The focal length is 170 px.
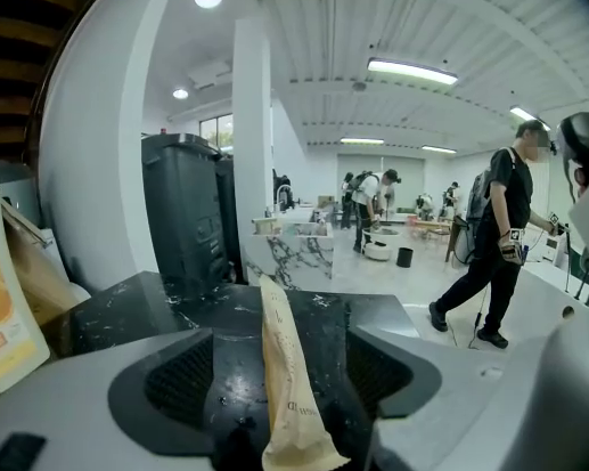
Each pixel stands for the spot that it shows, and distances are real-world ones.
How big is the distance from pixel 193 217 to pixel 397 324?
941 millimetres

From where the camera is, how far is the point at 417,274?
2.22 metres

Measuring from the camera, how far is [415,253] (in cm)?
302.0

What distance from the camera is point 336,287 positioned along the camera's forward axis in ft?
6.66

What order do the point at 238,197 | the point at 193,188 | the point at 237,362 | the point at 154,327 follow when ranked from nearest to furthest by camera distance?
the point at 237,362
the point at 154,327
the point at 193,188
the point at 238,197

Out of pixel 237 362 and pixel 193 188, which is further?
pixel 193 188

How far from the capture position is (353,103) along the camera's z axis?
2953 millimetres

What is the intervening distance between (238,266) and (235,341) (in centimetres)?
141.3

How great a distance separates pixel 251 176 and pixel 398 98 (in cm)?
336.3

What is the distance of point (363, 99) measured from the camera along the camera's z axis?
9.075ft

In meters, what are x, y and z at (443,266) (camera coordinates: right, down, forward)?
(2.511, 0.491, 2.371)

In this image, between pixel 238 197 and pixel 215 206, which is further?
pixel 238 197

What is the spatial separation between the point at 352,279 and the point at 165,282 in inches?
87.97

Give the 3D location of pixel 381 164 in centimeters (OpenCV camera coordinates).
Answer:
(273.2, -223.7, 495.5)

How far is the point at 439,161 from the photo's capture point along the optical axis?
4.43 meters

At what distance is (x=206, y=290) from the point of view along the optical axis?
263mm

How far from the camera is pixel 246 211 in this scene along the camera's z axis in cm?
126.7

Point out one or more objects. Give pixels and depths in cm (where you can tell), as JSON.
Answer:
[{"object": "counter", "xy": [127, 314]}, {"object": "black bin", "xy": [186, 217], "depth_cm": 77.4}, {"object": "tube", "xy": [288, 394]}]
